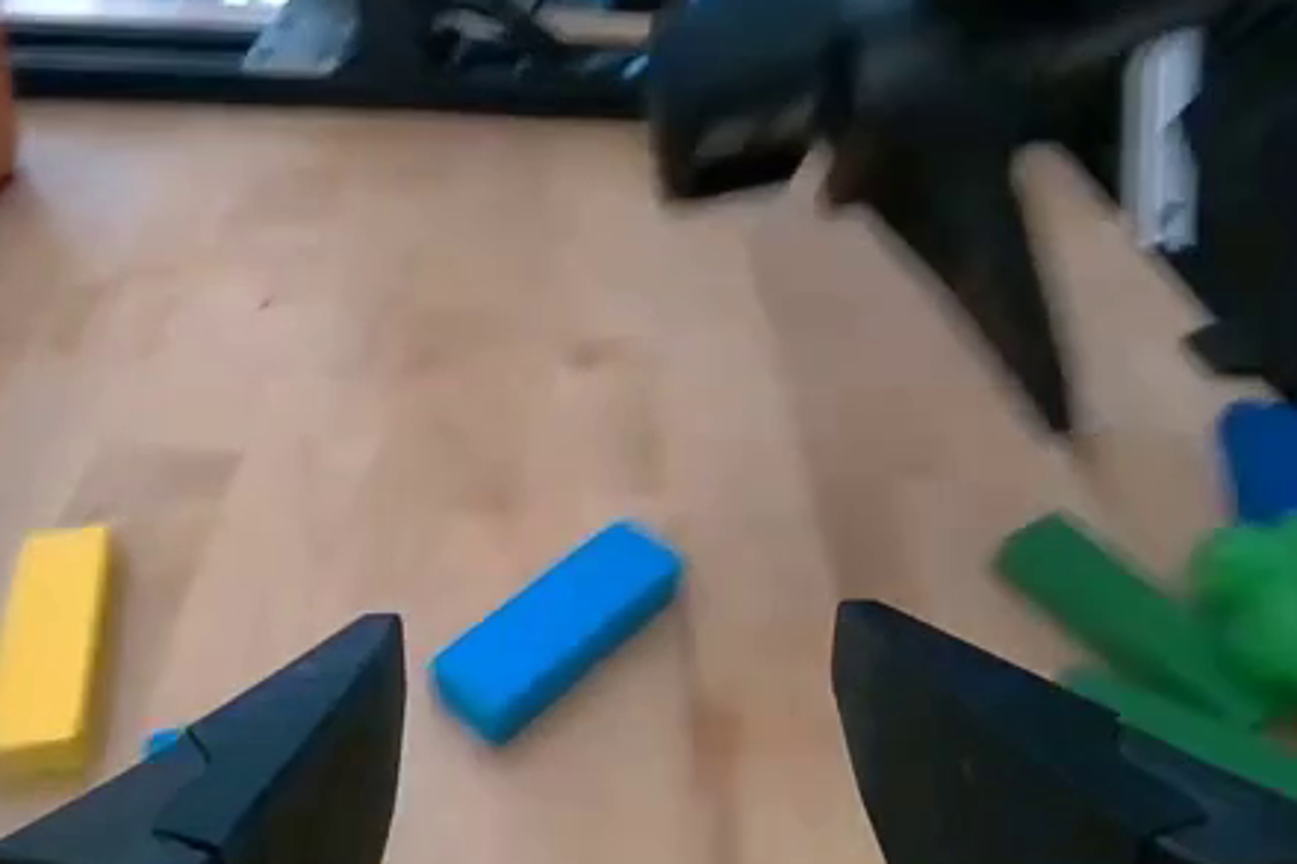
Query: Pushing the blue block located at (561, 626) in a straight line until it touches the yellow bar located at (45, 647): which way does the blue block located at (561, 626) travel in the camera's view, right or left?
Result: Left.
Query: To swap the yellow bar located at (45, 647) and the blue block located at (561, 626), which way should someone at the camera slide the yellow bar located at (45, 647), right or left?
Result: Right.
